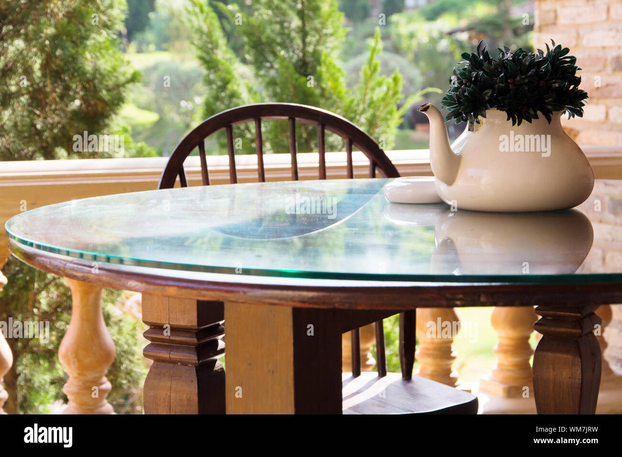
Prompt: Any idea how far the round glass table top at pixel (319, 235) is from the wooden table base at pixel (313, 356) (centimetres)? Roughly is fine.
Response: approx. 16 cm

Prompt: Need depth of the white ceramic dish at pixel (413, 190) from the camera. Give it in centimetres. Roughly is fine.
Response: approx. 172 cm

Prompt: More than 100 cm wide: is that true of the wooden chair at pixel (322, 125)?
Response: no

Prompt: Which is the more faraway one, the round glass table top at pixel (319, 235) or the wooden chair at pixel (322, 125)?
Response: the wooden chair

